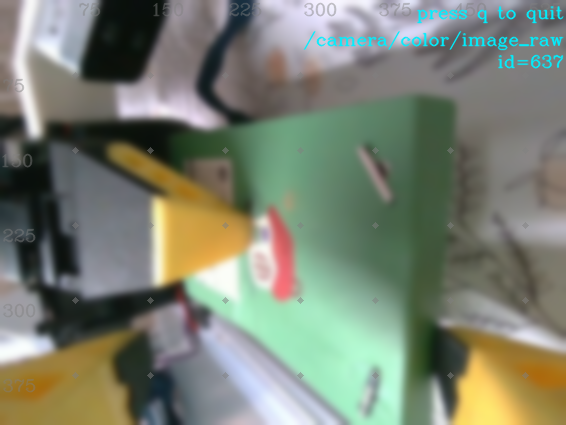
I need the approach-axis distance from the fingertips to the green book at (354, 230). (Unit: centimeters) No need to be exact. 1 cm.
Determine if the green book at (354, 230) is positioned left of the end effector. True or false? False.
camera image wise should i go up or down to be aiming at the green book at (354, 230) Up.
